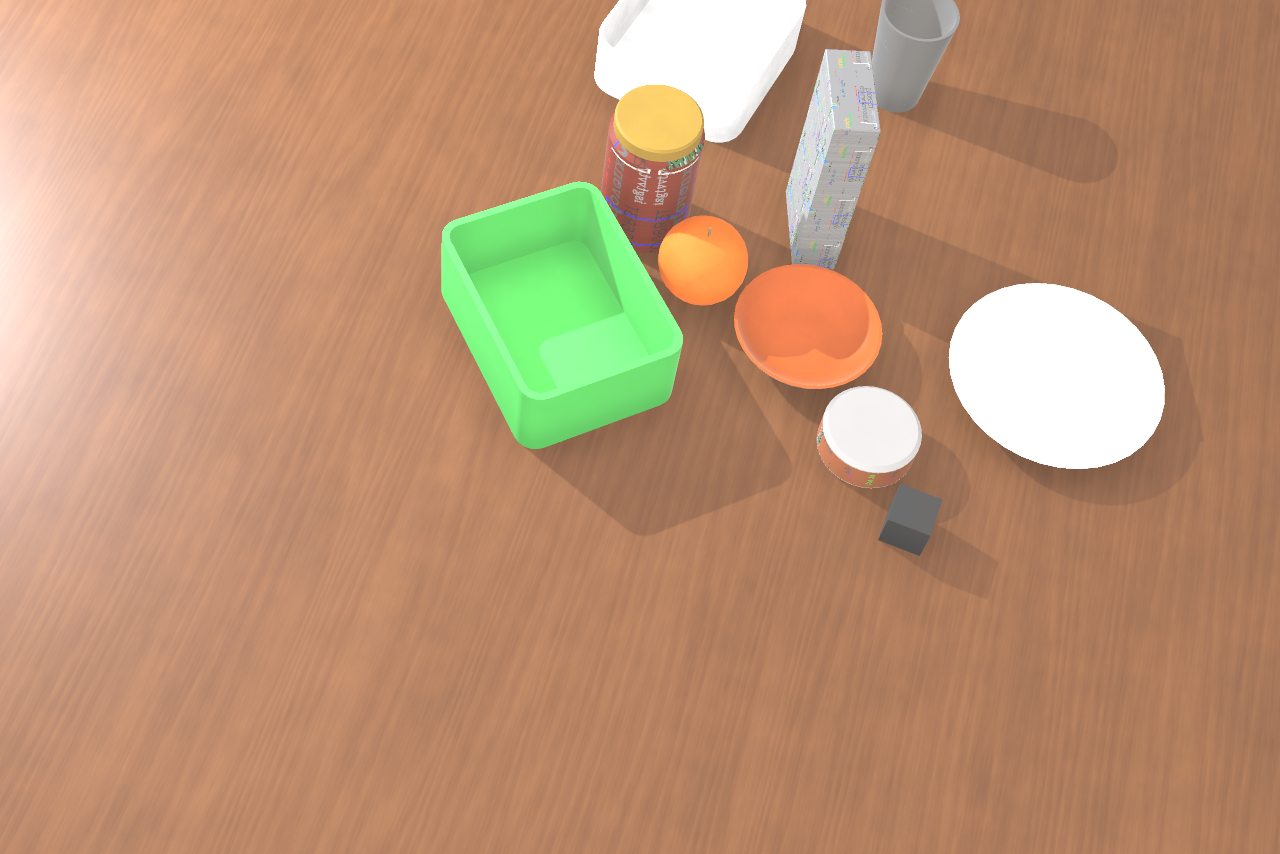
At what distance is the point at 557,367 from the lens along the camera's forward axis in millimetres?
1479

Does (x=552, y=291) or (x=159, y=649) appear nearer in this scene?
(x=159, y=649)

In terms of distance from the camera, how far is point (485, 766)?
129.3 cm

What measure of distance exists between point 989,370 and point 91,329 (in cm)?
77.9

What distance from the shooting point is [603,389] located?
1402 millimetres

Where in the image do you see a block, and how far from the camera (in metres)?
(910, 519), 1.398 metres

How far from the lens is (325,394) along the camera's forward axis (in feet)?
4.739

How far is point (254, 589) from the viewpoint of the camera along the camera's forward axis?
53.04 inches

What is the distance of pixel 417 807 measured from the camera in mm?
1271

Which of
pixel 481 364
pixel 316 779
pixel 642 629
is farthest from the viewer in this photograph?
pixel 481 364

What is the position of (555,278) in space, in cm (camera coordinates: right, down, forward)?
(-7.5, -13.2, 152.7)

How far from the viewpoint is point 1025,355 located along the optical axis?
1535 millimetres

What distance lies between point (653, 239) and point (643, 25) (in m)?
0.281

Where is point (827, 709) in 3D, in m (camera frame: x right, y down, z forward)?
(0.147, 0.222, 1.345)

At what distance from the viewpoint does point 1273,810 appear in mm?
1340

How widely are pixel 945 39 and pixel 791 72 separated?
0.169 meters

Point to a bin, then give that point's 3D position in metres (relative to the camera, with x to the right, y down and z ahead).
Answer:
(559, 314), at (-0.071, -0.099, 1.507)

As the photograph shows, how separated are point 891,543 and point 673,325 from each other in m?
0.256

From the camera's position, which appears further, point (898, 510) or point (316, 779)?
point (898, 510)
